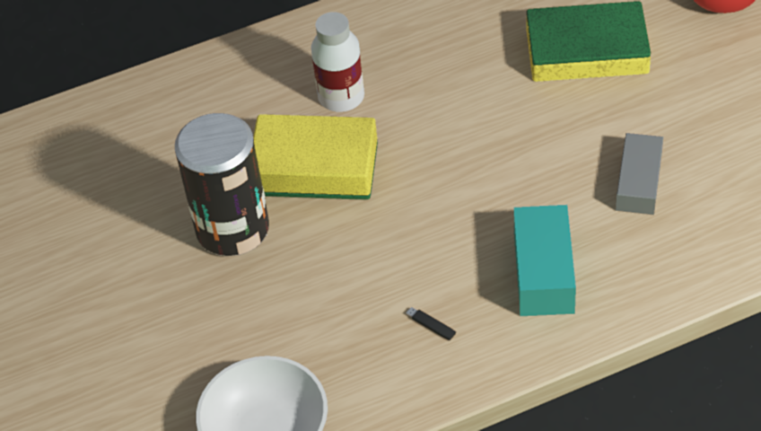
* **depth to the sponge at (316, 155) (cm):** 149
* **the block at (544, 260) range from camera (cm):** 140
* **camera range gap the point at (284, 5) over the point at (271, 100) (cm):** 127
* **the point at (89, 354) distance to camera (cm):** 141
* **d(the sponge at (316, 155), the block at (544, 260)) (cm):** 23
* **lens-to-point at (279, 168) distance (cm):** 148
* **the point at (221, 209) distance from lens (cm):** 141
* **the point at (627, 163) depth (cm):** 147
